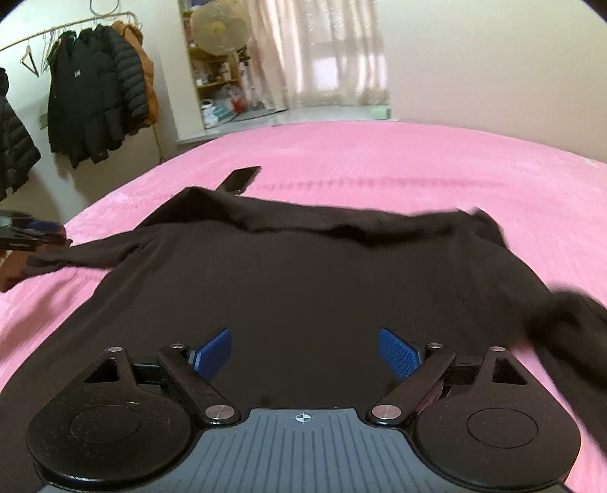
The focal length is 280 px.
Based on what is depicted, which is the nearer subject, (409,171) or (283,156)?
(409,171)

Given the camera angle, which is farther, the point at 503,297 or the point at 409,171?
the point at 409,171

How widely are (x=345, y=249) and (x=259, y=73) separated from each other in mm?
1582

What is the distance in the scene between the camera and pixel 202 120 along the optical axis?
4.826ft

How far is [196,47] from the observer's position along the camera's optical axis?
1.185 metres

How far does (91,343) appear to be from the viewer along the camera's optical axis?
0.768 feet

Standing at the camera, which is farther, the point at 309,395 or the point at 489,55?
the point at 489,55

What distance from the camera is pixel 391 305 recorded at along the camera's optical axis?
0.734 feet

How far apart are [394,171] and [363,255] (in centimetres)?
27.2

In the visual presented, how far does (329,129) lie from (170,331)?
84.5cm

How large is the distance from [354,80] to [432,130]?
0.760m

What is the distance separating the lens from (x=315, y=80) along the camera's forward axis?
1.355 meters

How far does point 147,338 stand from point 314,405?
17.3 centimetres

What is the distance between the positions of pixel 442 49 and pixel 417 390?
1.000m

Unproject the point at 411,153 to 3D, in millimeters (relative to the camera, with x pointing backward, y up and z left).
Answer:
(-567, 239, -233)

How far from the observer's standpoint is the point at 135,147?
4.845 ft

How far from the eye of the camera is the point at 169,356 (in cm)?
8.1

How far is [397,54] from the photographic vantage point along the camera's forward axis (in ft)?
2.392

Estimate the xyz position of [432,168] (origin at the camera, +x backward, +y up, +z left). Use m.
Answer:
(-0.479, 0.177, -0.240)

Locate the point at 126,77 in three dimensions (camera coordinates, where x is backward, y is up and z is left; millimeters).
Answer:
(-781, 738, 722)

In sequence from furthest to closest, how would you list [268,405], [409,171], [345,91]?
[345,91]
[409,171]
[268,405]

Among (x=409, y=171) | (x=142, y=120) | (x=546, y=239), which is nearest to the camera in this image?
(x=546, y=239)

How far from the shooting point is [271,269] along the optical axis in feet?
0.957
